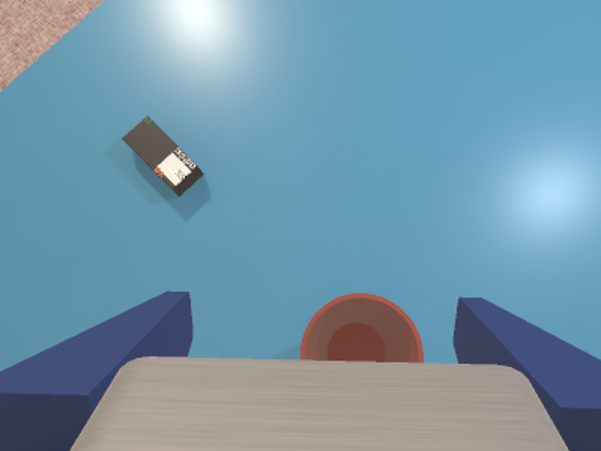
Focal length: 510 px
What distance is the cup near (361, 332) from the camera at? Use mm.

Somewhere near 401 millimeters.

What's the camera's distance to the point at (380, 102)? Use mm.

I'd say 449 millimeters.

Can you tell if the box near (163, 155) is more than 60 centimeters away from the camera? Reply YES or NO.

NO

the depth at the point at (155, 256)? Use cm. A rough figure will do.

Around 43 centimeters.

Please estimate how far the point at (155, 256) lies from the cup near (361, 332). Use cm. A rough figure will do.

The distance is about 18 centimeters.

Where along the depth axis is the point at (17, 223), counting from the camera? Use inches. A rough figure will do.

I'd say 18 inches.

